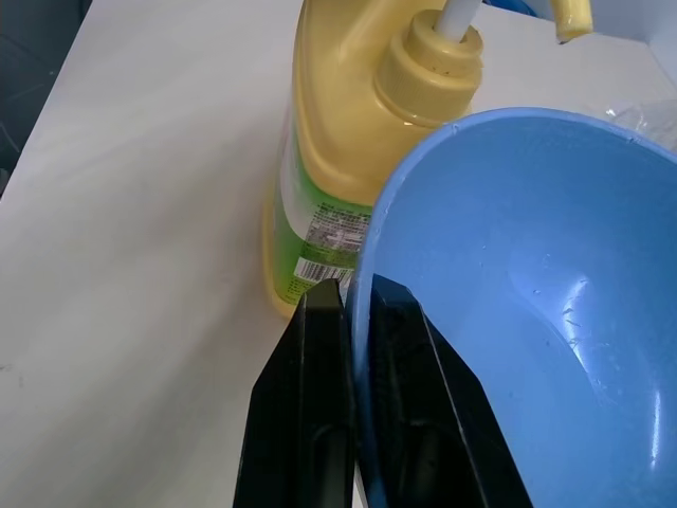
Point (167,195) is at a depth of 258 millimetres.
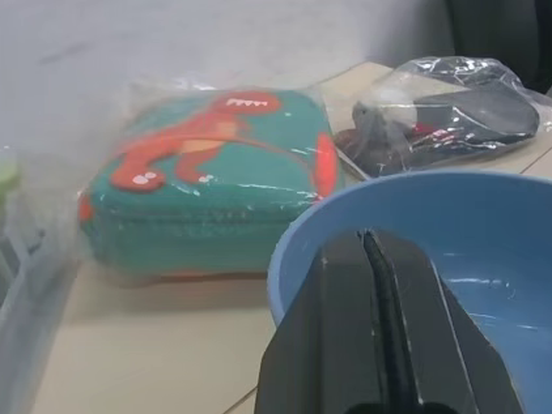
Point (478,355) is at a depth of 62 millimetres.
